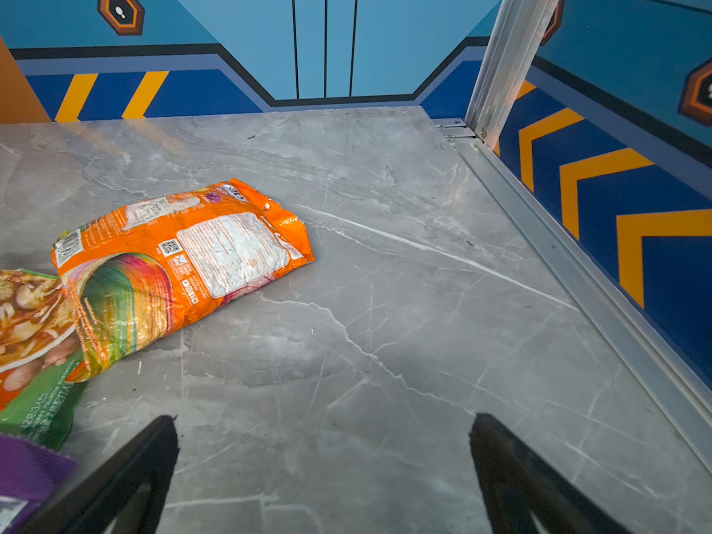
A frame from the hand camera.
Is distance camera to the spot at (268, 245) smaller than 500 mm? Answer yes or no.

yes

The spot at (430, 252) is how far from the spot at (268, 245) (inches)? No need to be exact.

5 in

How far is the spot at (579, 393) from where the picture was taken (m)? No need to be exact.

0.19 m

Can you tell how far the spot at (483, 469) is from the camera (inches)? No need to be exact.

4 in

